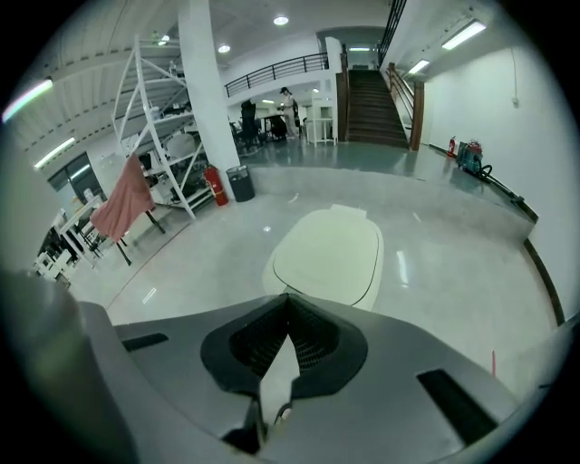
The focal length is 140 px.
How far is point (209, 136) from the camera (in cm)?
104.3
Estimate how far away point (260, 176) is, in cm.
133.0
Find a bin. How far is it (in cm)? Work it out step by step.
Pixel: (331, 255)
Endpoints: (278, 244), (383, 262)
Size in pixels = √((383 - 278)² + (262 - 244)²) = 107 px
Real size ≈ 21.4 cm
Distance from the camera = focal length · real size / size in pixels = 140 · 21.4 / 107 = 28.0 cm
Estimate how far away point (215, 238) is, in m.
0.960
